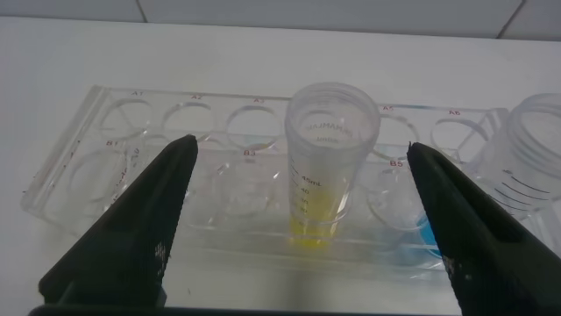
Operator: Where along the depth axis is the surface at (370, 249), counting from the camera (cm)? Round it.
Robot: 19 centimetres
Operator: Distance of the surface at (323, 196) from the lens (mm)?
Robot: 111 millimetres
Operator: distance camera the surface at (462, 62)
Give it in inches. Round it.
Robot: 11 inches
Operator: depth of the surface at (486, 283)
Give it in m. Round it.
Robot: 0.07 metres
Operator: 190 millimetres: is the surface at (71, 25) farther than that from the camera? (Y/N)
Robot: Y
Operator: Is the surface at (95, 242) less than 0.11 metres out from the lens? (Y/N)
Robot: Y
